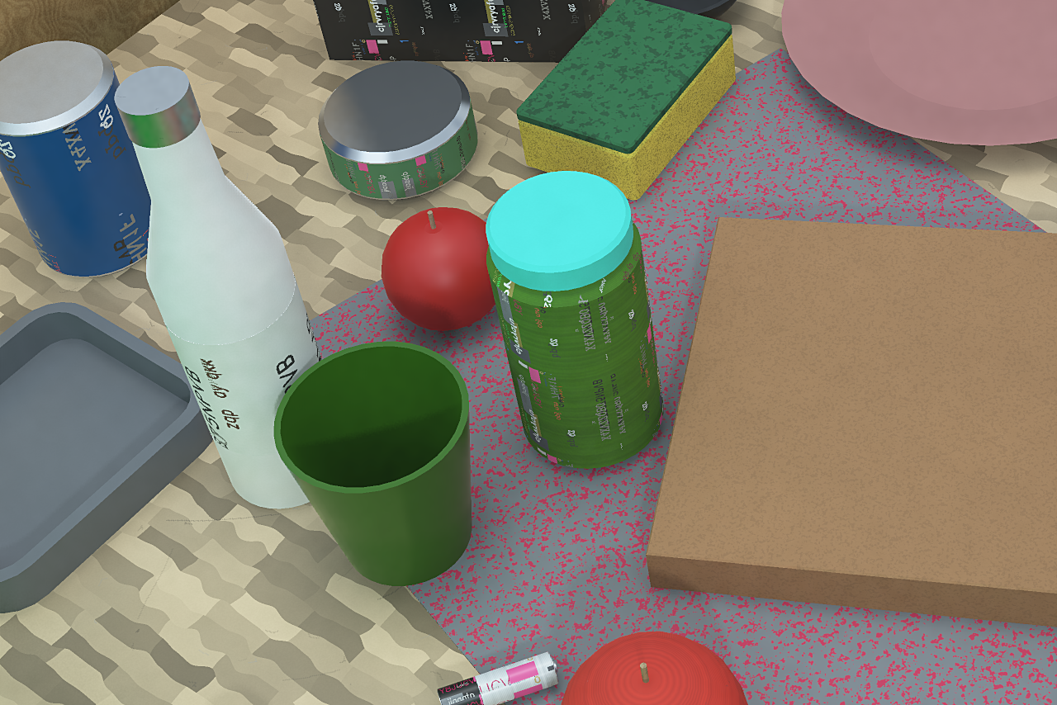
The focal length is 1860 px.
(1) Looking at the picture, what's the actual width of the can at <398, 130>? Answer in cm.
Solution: 8 centimetres
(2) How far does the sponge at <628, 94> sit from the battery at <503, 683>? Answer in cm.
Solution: 35 centimetres
